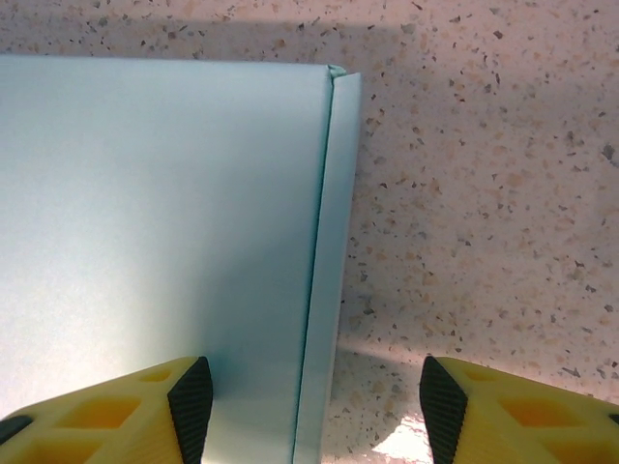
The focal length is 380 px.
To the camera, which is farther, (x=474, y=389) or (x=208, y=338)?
(x=208, y=338)

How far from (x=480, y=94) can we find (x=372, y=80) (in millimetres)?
34

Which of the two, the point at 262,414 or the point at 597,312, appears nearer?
the point at 262,414

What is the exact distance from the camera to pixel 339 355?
13.0cm

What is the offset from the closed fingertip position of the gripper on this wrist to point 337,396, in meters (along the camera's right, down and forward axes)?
(0.008, 0.021, 0.038)

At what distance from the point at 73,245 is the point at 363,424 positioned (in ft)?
0.352

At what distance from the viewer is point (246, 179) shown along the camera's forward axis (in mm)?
91

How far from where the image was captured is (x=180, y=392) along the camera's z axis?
0.244 ft

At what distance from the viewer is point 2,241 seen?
0.346 feet

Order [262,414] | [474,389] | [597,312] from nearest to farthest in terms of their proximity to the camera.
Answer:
[474,389]
[262,414]
[597,312]

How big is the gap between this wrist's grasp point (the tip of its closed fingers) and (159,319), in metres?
0.043

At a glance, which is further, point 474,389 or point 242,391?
point 242,391

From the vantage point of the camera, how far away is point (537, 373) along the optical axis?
0.391ft

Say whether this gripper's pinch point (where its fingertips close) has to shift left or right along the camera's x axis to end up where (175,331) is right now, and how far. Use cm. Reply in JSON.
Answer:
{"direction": "left", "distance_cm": 3.6}

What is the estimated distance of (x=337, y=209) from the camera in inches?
3.44

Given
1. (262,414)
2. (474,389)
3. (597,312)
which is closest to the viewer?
(474,389)

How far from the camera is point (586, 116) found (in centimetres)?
11.3

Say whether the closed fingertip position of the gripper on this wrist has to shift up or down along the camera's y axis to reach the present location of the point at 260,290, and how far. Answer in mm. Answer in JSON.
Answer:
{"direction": "up", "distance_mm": 21}

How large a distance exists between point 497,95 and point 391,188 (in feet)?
0.142

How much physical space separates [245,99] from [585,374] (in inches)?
5.09

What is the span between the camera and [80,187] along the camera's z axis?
100mm

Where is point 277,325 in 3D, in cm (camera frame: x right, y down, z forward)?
(-0.8, 2.1, 9.1)

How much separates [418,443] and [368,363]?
3.1 cm

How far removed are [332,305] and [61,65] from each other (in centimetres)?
9.6

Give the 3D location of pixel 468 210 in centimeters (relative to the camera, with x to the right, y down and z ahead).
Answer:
(5.0, -0.8, 12.1)

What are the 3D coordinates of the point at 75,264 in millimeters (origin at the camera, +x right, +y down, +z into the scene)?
(-63, 8, 101)

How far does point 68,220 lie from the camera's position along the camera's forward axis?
0.101 meters
